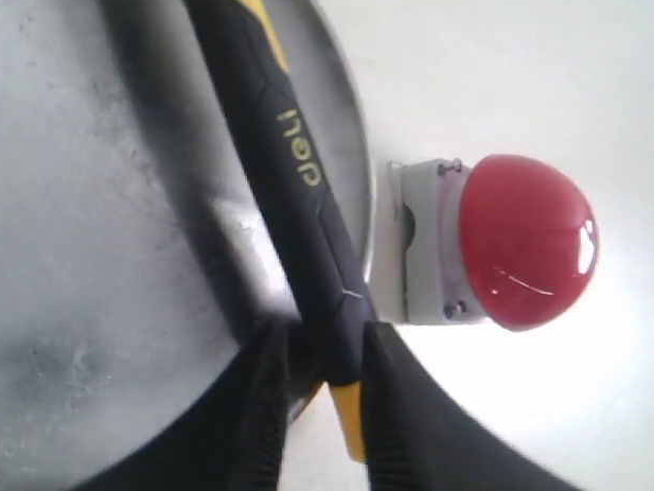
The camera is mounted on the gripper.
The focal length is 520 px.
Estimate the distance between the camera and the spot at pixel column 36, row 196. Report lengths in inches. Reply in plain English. Measured from the camera, the spot at pixel column 36, row 196 is 5.8 in away.
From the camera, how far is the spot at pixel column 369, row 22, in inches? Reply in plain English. From the lens, the spot at pixel column 369, row 22 is about 10.4 in away.
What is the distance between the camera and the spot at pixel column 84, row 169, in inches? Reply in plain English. In this image, the depth of the spot at pixel column 84, row 169 is roughly 6.2 in.
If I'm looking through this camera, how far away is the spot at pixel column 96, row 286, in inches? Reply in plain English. In this image, the depth of the spot at pixel column 96, row 286 is roughly 6.3 in.
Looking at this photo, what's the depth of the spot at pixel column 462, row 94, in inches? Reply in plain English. The scene depth at the spot at pixel column 462, row 94 is 12.9 in.
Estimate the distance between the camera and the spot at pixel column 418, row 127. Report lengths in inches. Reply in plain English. Looking through the camera, the spot at pixel column 418, row 127 is about 11.4 in away.
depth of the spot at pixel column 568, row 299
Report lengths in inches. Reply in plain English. The distance between the lens and the spot at pixel column 568, row 299 is 10.2 in.
